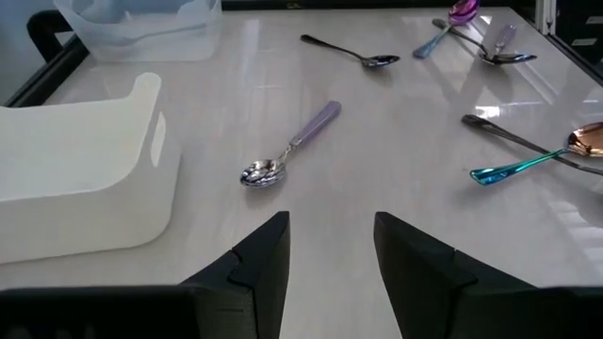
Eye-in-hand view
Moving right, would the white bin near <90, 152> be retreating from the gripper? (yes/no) No
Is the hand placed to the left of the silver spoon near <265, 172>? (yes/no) No
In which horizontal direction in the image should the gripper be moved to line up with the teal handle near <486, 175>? Right
